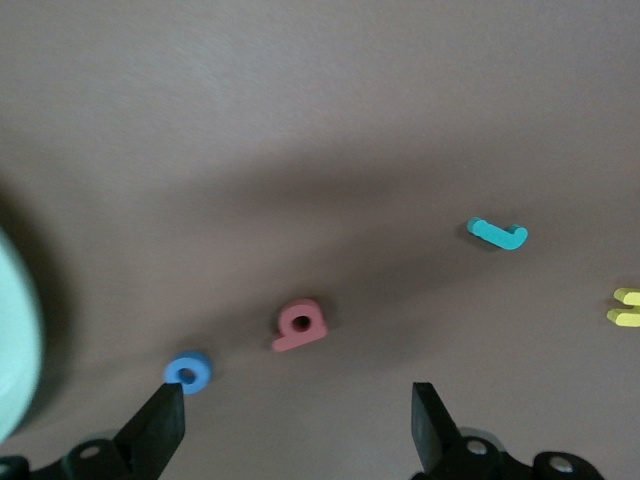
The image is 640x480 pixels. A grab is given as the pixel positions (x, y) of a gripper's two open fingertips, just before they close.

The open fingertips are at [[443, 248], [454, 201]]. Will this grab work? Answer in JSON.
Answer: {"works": false, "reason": "misses"}

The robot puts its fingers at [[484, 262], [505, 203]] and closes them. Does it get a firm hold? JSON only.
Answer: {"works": true}

